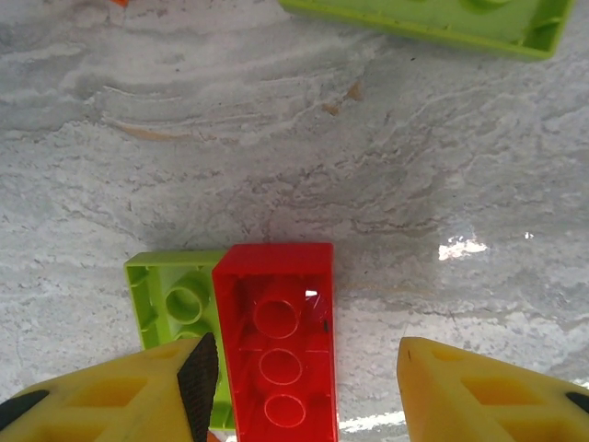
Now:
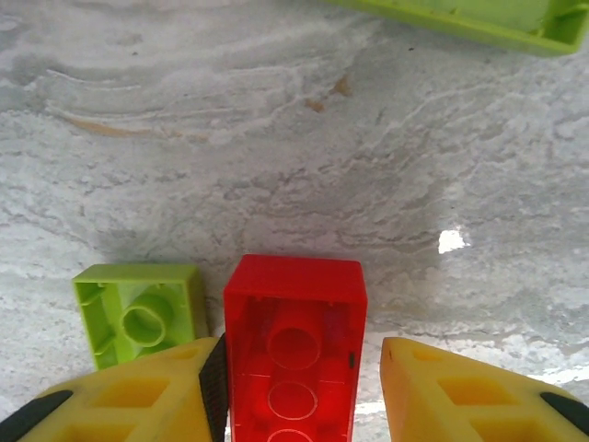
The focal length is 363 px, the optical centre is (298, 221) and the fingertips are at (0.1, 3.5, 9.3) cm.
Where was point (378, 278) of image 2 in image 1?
[390, 261]
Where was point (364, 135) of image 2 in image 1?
[374, 134]
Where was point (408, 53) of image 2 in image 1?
[410, 63]
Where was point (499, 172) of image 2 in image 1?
[494, 163]
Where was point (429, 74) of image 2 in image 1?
[429, 79]
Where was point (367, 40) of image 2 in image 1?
[375, 52]
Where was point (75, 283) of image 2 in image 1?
[126, 267]
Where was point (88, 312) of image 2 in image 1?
[136, 293]
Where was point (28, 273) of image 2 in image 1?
[81, 263]
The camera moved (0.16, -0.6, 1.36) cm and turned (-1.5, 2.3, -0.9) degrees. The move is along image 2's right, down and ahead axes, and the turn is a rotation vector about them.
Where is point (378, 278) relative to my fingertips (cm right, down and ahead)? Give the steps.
Match in image 1: (390, 261)
Lens distortion: small
With the camera's turn undone = (390, 261) rotated by (1.5, -2.3, 0.9) degrees = (374, 252)
Disparity in y = 252 - 278 = -26 px
Pixels from centre = 252 - 221 = 31 px
Depth = (focal length * move down - pixels from centre * move ahead) / disparity = (363 * (-0.6) - 31 * 1.36) / (-26) = (-217.8 - 42.16) / (-26) = -259.96 / (-26) = 10.0 cm
Right of the camera = (x - centre x) * depth / focal length = (378 - 298) * 10.0 / 363 = 2.2 cm
Down from the camera = (y - centre y) * depth / focal length = (278 - 221) * 10.0 / 363 = 1.6 cm
From the fingertips = (right, down, depth) - fingertips = (2.2, 1.6, 10.0) - (0.1, 3.5, 9.3) = (2.1, -1.9, 0.7) cm
Between the fingers? maybe
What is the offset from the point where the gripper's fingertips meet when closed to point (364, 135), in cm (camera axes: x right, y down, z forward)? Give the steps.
Match in image 1: (374, 134)
Lens distortion: small
With the camera's turn undone = (374, 134) rotated by (1.5, -2.3, 0.9) degrees = (361, 126)
Disparity in y = 126 - 135 = -9 px, too small to triangulate
Depth ≈ 8.9 cm
Right of the camera = (x - centre x) * depth / focal length = (364 - 298) * 8.9 / 363 = 1.6 cm
Down from the camera = (y - centre y) * depth / focal length = (135 - 221) * 8.9 / 363 = -2.1 cm
From the fingertips = (right, down, depth) - fingertips = (1.6, -2.1, 8.9) - (0.1, 3.5, 9.3) = (1.5, -5.6, -0.4) cm
Between the fingers? no
